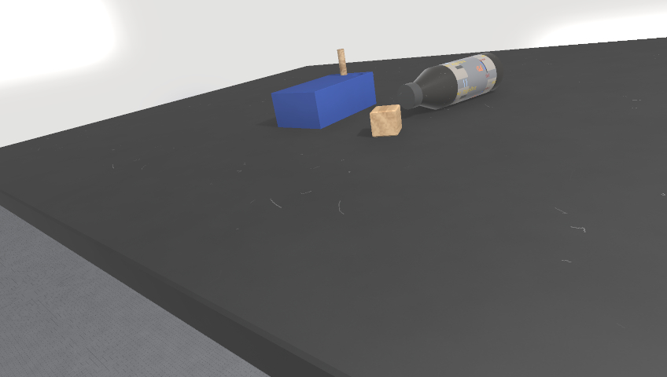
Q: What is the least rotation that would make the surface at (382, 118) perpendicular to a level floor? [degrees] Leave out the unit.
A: 0
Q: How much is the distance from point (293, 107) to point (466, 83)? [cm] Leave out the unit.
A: 22.1
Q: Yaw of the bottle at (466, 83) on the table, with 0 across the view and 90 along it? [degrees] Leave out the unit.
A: 35
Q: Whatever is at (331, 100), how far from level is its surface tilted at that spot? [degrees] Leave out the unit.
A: 90
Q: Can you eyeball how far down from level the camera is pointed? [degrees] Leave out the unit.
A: 22
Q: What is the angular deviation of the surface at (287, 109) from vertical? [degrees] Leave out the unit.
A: 0
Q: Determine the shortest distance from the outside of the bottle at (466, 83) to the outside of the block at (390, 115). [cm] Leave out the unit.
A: 3.7
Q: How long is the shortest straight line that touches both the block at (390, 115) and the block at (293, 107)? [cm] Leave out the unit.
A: 8.2
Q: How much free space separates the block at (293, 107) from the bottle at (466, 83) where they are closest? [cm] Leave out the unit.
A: 8.0
